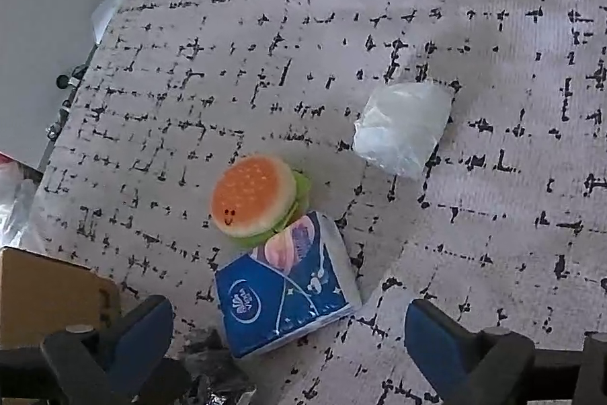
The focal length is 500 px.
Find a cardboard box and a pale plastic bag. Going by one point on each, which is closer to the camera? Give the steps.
Cardboard box: pixel (20, 298), depth ≈ 27.1 cm
Pale plastic bag: pixel (400, 125), depth ≈ 22.0 cm
Depths: 22.0 < 27.1
Answer: pale plastic bag
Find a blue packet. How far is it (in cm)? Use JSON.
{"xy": [292, 286], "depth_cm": 23.2}
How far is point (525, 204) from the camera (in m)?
0.198
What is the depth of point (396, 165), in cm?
23.1
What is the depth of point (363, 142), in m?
0.235
